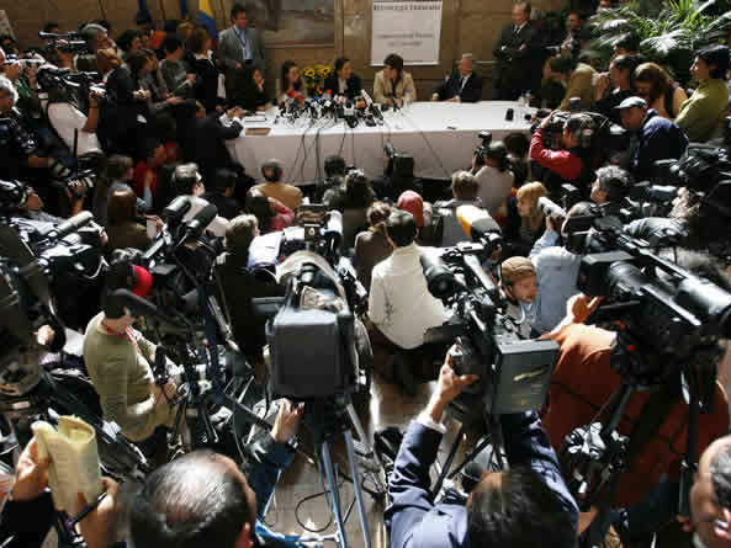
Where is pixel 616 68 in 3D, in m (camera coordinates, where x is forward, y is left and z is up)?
(4.07, -2.29, 1.88)

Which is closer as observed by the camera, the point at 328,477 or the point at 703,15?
the point at 328,477

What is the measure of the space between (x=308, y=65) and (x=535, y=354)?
815 cm

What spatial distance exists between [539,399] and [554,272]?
1453 mm

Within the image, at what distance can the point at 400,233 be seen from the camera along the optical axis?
8.13ft

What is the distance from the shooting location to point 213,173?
174 inches

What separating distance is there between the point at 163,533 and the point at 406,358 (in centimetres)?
208

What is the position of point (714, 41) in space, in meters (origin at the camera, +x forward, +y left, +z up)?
(5.29, -4.11, 2.75)

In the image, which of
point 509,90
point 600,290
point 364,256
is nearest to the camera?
point 600,290

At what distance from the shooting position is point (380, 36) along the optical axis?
790 centimetres

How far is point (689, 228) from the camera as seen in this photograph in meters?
2.02

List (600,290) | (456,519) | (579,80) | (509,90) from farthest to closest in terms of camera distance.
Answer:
(509,90) > (579,80) > (600,290) > (456,519)

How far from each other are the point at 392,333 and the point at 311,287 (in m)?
1.46

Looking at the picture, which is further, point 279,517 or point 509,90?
point 509,90

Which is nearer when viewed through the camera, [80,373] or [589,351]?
[589,351]

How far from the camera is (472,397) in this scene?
1.41 m

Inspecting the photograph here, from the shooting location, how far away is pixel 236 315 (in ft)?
9.86

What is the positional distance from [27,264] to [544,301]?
2.43 meters

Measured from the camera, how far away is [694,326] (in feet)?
3.42

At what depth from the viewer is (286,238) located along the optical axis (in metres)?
1.64

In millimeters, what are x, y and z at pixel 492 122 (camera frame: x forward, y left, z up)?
(5343, -1532, 1837)

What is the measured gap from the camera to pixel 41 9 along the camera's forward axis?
7196 millimetres

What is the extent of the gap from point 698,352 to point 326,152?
438 cm
